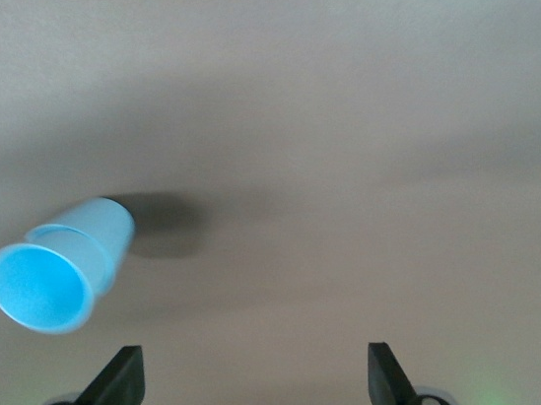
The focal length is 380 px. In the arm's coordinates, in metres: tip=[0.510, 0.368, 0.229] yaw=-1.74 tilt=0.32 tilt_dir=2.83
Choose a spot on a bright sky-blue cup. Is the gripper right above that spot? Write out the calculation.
Bright sky-blue cup: pixel (47, 281)
Spot straight below the gripper: (279, 171)
Error right in the picture ≈ -0.188 m
Error up in the picture ≈ -0.059 m
Picture right, in the arm's axes = (cos(yaw), sin(yaw)) = (cos(-1.74), sin(-1.74)) = (-0.168, -0.986)
Picture up, in the arm's axes = (-sin(yaw), cos(yaw)) = (0.986, -0.168)
Move = error right × picture right + error up × picture up = -0.188 × (-0.168, -0.986) + (-0.059) × (0.986, -0.168) = (-0.027, 0.195) m
Target = tip + move = (0.510, 0.368) + (-0.027, 0.195) = (0.483, 0.563) m
Distance to move = √((-0.027)² + 0.195²) = 0.197 m
Lined up (within 0.02 m)? 0.197 ≥ 0.02, so no
